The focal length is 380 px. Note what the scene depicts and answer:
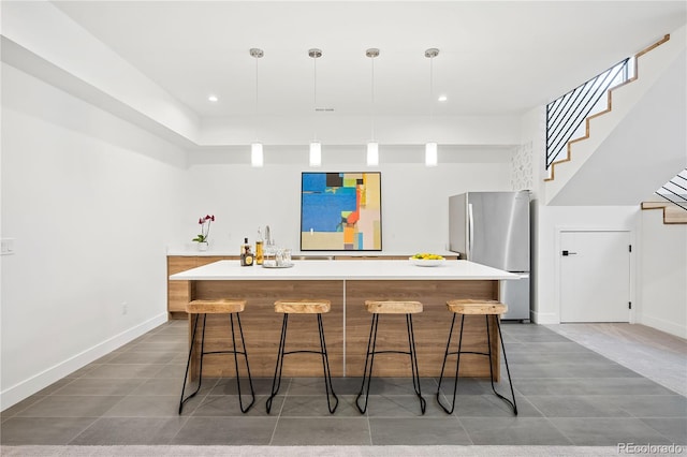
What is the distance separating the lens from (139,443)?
2.23 metres

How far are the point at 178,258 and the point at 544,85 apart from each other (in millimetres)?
4890

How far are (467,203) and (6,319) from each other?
4714 millimetres

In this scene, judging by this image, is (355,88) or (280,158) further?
(280,158)

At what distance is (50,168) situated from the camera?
3102 millimetres

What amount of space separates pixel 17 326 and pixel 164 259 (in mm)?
2288

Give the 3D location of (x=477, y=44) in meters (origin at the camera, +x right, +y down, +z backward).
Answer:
(1.14, -1.57, -3.26)

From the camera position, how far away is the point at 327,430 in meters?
2.37

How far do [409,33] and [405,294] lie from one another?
212 cm

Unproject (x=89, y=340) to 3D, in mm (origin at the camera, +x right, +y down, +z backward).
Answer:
(-2354, 1040, -3545)

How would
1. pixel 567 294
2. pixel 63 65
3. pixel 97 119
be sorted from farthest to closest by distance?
pixel 567 294 > pixel 97 119 > pixel 63 65

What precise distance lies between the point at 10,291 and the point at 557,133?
581 cm

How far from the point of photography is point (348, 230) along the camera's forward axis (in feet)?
18.7

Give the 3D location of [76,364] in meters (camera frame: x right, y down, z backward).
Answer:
(-2.34, 1.19, -3.36)

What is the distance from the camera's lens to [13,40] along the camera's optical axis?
2396 millimetres

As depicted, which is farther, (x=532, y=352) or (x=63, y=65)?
(x=532, y=352)

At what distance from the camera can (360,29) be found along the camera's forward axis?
3014 millimetres

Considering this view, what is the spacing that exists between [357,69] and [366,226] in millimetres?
2504

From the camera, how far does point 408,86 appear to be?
4215 mm

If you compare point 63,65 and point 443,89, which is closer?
point 63,65

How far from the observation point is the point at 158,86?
4180 mm

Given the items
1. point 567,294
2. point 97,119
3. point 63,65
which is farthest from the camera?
point 567,294

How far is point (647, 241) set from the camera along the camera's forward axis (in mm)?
4836
